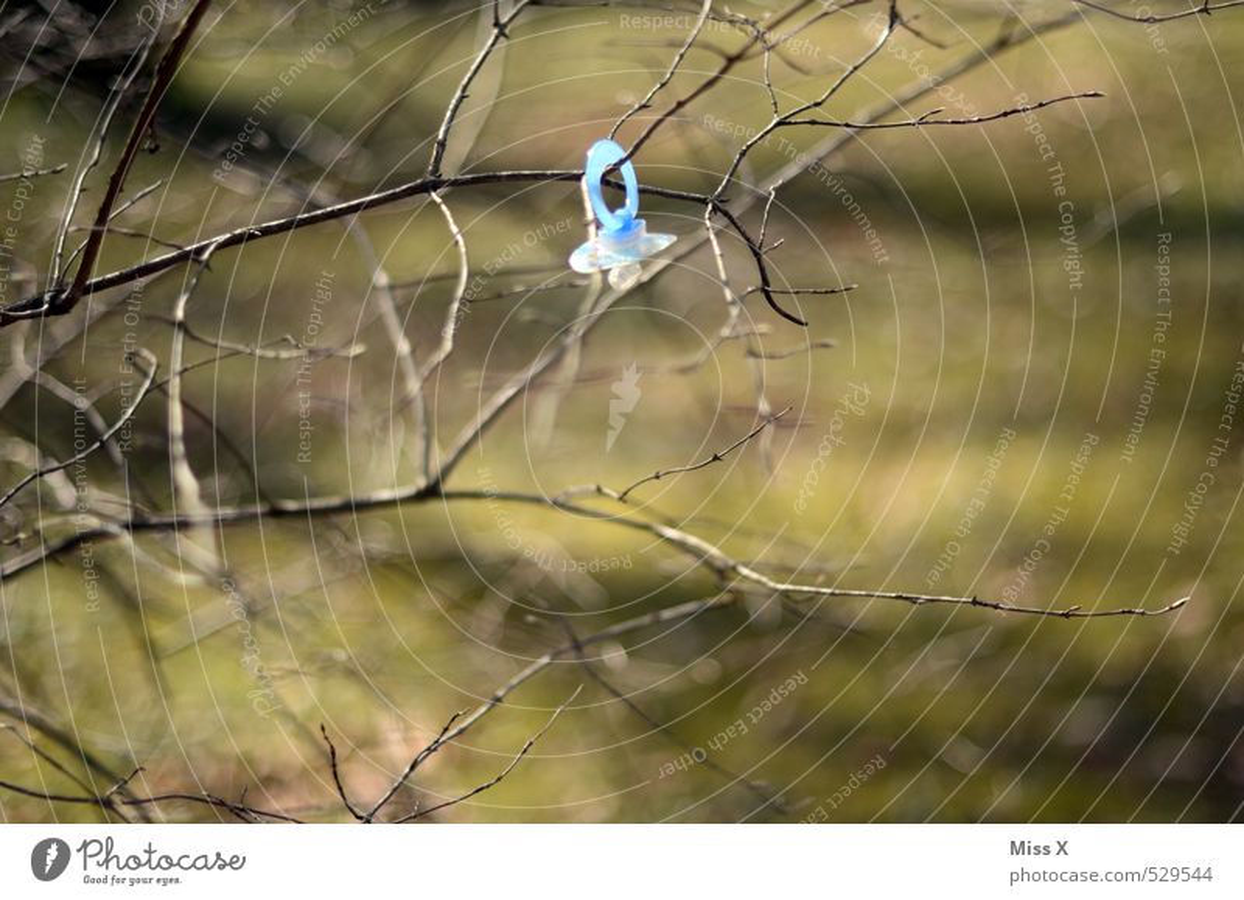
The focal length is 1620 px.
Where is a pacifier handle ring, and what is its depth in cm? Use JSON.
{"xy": [596, 179], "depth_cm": 59.0}
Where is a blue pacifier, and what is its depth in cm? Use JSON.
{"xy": [616, 224], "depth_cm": 59.2}
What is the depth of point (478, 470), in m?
0.716
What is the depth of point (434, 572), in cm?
75.6
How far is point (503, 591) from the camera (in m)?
0.742
